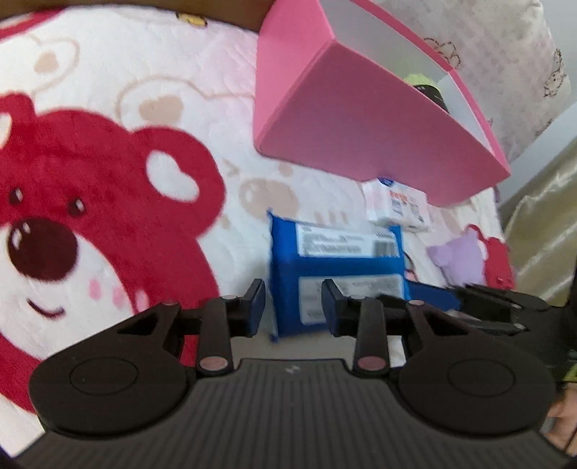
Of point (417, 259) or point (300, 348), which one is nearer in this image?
point (300, 348)

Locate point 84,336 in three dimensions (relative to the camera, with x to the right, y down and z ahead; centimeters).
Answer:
(-11.2, 6.1, 10.2)

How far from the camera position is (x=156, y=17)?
0.20 m

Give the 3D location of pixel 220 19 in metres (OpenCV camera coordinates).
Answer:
(-0.085, -0.242, 0.245)

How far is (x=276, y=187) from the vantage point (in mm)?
206

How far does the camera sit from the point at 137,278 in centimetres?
13.1

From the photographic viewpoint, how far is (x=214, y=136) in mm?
193

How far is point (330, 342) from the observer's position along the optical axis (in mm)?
174

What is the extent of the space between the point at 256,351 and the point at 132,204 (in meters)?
0.12

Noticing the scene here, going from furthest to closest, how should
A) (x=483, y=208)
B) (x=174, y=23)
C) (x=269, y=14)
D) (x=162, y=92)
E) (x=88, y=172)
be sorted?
1. (x=483, y=208)
2. (x=269, y=14)
3. (x=174, y=23)
4. (x=162, y=92)
5. (x=88, y=172)

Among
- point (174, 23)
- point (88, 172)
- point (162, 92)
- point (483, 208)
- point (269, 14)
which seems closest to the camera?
point (88, 172)

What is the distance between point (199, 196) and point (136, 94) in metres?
0.10

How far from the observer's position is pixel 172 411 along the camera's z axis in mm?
43

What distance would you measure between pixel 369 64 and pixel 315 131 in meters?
0.07

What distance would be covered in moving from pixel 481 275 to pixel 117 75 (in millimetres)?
423

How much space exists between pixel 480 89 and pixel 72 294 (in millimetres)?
597

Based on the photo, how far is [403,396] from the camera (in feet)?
0.15

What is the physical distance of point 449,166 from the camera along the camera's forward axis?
0.23 meters

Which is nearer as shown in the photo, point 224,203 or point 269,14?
point 224,203

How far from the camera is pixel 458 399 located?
0.138 feet

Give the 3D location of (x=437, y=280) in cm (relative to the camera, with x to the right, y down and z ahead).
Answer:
(15.9, 6.4, 25.8)

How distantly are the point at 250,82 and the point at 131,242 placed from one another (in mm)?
183
